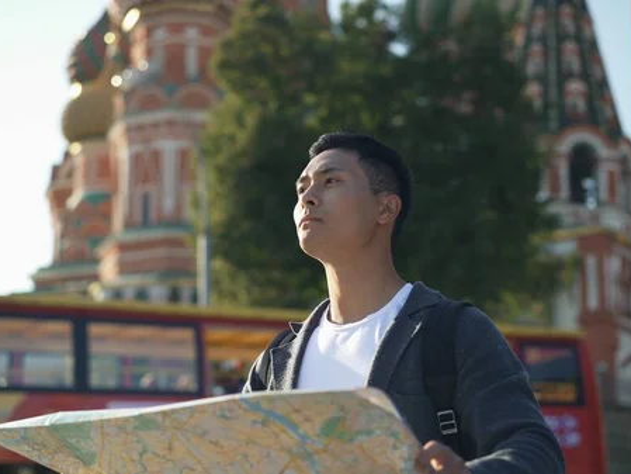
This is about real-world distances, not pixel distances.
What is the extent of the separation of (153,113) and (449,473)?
38.0 meters

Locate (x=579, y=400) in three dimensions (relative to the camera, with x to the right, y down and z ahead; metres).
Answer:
(3.60, 2.22, 18.94)

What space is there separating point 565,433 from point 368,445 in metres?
16.9

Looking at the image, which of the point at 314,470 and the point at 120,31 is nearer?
the point at 314,470

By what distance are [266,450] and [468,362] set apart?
57cm

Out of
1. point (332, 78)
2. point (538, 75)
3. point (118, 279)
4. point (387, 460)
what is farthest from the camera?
point (538, 75)

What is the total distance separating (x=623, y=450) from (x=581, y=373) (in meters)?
10.3

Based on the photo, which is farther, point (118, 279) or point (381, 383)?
point (118, 279)

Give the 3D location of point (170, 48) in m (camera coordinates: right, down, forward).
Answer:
(-4.21, -5.47, 40.60)

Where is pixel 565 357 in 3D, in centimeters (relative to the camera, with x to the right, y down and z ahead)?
(341, 165, 1891)

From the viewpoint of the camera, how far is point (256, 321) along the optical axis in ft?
56.2

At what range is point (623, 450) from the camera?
2862 centimetres

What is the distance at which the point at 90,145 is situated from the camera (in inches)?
1898

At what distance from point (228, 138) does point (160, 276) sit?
603 inches

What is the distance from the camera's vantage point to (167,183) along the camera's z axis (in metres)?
40.4

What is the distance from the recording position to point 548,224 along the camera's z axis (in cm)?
2560

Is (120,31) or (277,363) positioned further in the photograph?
(120,31)

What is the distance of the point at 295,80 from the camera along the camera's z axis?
25.2 metres

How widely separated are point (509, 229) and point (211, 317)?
912 centimetres

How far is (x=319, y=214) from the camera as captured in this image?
3.17m

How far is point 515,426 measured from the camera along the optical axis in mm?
2728

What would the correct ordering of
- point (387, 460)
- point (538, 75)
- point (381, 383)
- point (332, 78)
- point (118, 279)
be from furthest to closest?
point (538, 75), point (118, 279), point (332, 78), point (381, 383), point (387, 460)

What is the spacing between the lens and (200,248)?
87.7 feet
